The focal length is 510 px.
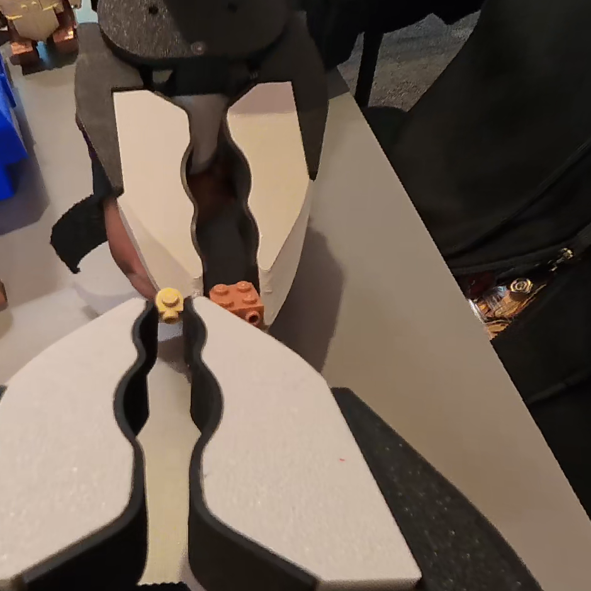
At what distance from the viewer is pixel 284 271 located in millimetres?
184

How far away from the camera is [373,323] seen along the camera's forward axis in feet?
0.87

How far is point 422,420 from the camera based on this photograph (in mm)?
235

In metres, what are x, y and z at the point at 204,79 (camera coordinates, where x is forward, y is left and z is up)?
(0.204, 0.038, 0.083)

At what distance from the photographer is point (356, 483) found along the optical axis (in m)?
0.08

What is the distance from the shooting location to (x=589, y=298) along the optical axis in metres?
0.28

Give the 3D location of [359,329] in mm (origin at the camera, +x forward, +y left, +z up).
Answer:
(262, -27, -19)

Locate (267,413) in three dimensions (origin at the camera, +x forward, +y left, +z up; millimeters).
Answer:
(88, 6, -21)

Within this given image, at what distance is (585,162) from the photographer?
0.28m

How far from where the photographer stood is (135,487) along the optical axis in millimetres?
69

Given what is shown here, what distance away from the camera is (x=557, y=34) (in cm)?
30.2

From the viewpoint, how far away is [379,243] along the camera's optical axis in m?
0.30
